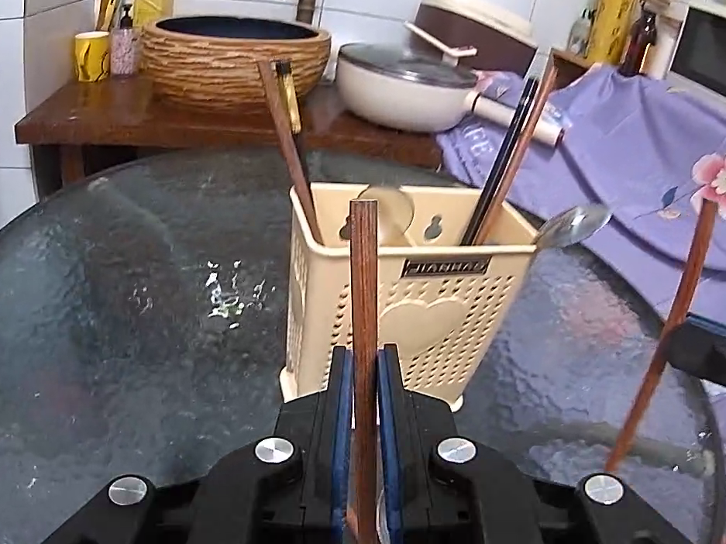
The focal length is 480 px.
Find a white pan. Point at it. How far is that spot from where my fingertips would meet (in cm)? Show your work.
Where the fingertips would meet: pixel (366, 359), depth ≈ 13.1 cm
White pan: pixel (407, 87), depth ≈ 81.1 cm
Ahead = object depth - fingertip depth = 81.1 - 13.1 = 68.0 cm
Right of the fingertips ≈ 7.3 cm
Down from the fingertips ≈ -29.7 cm
Straight-line distance = sqrt(ahead^2 + right^2 + down^2) = sqrt(68.0^2 + 7.3^2 + (-29.7)^2) = 74.6 cm
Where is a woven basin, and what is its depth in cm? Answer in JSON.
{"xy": [237, 64], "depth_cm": 74.2}
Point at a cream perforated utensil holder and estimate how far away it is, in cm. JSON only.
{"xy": [415, 304], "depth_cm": 26.3}
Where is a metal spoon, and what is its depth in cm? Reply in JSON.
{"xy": [574, 223], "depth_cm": 24.9}
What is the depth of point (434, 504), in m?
0.07
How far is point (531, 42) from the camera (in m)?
1.05
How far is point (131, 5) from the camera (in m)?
0.89
